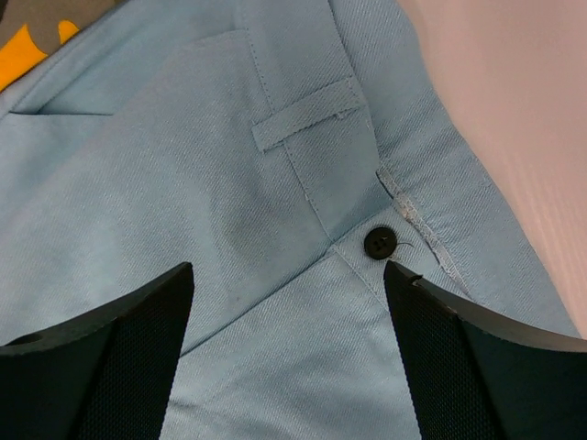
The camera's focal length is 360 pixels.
Query: I'd like the distance from the camera to the dark button. Reply in plain English.
Result: The dark button appears at a camera distance of 19.6 cm.
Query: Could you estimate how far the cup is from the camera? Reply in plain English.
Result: I can't spot any cup.
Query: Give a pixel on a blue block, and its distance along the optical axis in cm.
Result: I don't see the blue block anywhere in the frame.
Query: i need the depth for point (18, 320)
Reply in plain English.
Result: Point (18, 320) lies at roughly 24.0 cm from the camera.
